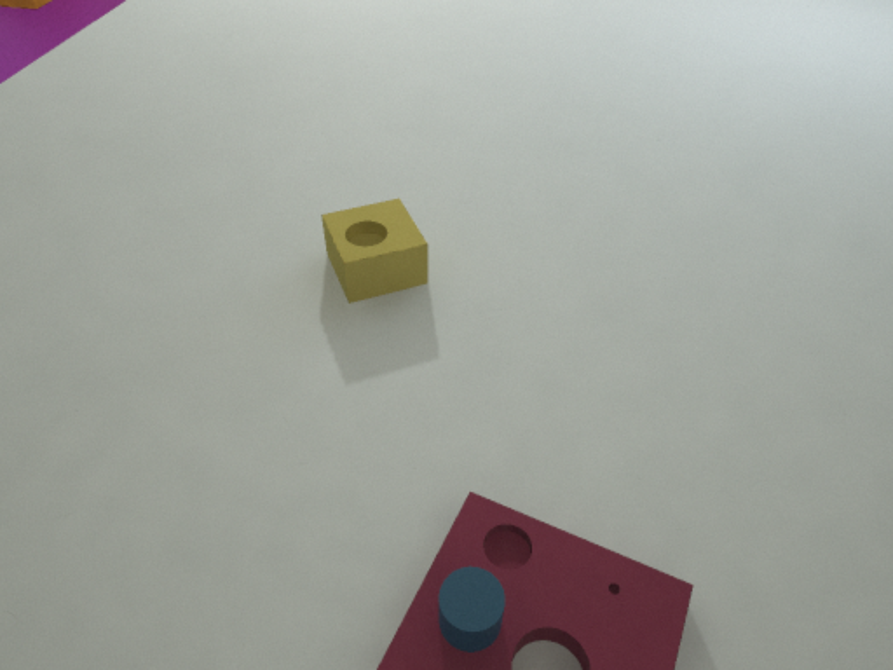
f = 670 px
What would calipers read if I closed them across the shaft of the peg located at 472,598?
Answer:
About 29 mm.
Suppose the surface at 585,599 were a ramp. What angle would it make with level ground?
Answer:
About 0°.
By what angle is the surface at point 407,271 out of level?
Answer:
About 90°.
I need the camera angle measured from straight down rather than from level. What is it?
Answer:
About 45°.
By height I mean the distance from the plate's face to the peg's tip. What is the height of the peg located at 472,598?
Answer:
About 23 mm.
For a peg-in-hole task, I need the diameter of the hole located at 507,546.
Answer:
About 25 mm.
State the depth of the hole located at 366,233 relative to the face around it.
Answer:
About 11 mm.
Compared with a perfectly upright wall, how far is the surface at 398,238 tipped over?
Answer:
About 90°.
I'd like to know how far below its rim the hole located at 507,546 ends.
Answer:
About 7 mm.
